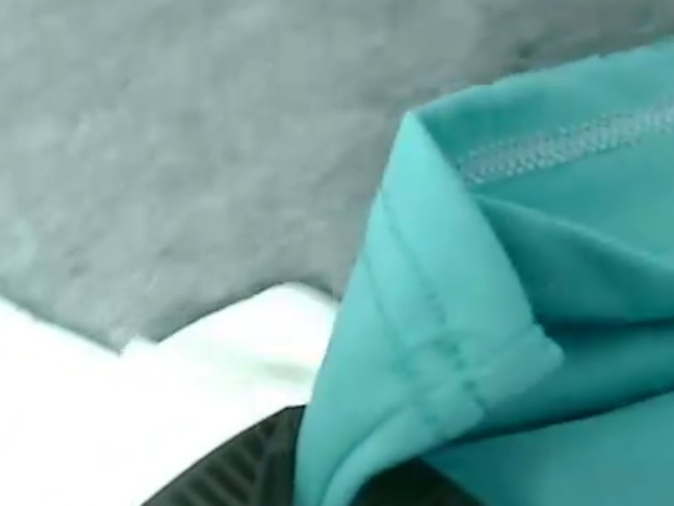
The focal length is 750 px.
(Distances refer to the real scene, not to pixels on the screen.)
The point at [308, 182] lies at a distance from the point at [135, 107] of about 49 mm.
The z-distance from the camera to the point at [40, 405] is 194 mm.
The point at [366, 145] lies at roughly 182 mm from the camera.
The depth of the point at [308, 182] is 186 mm.
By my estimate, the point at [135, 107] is 194 mm from the camera.
